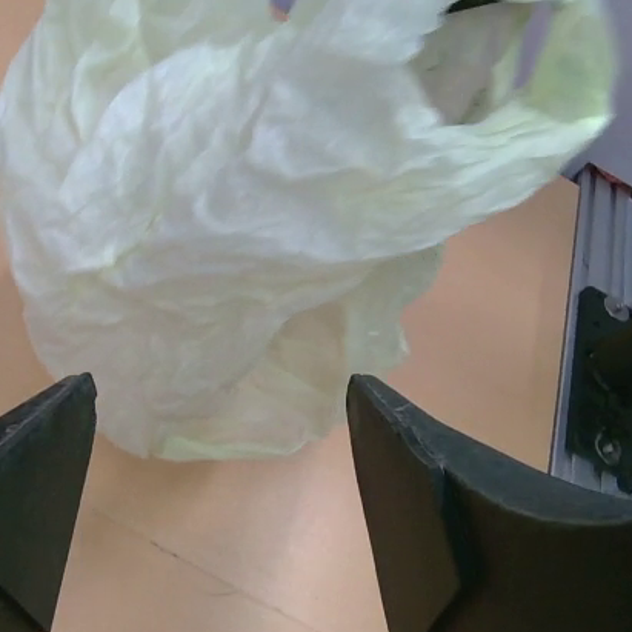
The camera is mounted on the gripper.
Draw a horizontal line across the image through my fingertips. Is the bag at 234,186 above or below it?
above
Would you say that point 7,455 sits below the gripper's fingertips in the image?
yes
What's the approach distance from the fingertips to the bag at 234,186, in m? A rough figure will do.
0.09 meters
